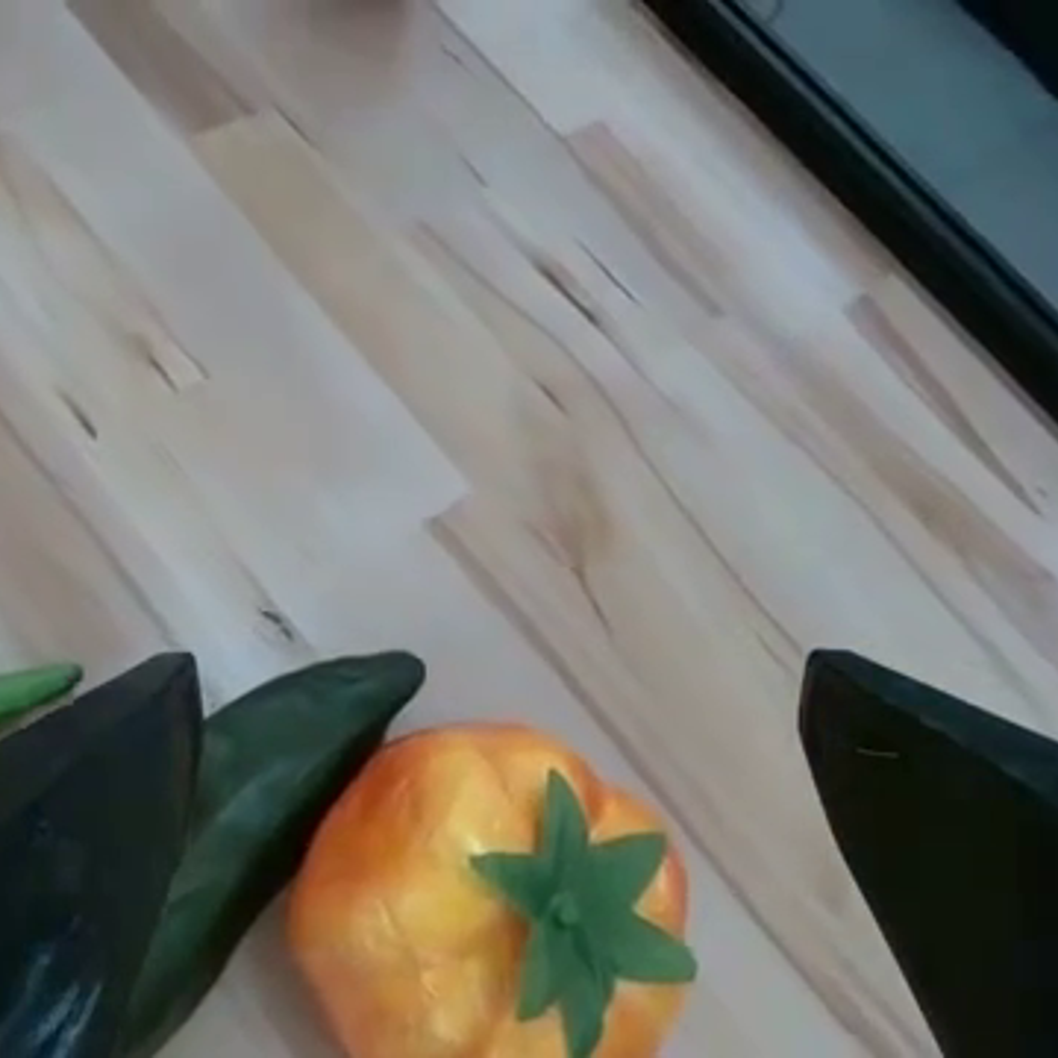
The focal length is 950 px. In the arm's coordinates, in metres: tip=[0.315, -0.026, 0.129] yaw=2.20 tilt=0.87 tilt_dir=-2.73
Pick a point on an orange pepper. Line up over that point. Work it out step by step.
Orange pepper: pixel (477, 894)
Going straight down, the gripper lands at: (363, 833)
Error right in the image ≈ 0.020 m
Error up in the image ≈ -0.012 m
Image right, in the arm's axes = (cos(yaw), sin(yaw)) = (cos(2.20), sin(2.20)) = (-0.589, 0.808)
Image up, in the arm's axes = (-sin(yaw), cos(yaw)) = (-0.808, -0.589)
Move = error right × image right + error up × image up = 0.020 × (-0.589, 0.808) + (-0.012) × (-0.808, -0.589) = (-0.002, 0.023) m
New position = tip + move = (0.315, -0.026) + (-0.002, 0.023) = (0.313, -0.003) m
Length of the move = √((-0.002)² + 0.023²) = 0.023 m
Lined up before the move (within 0.02 m)? 0.023 ≥ 0.02, so no
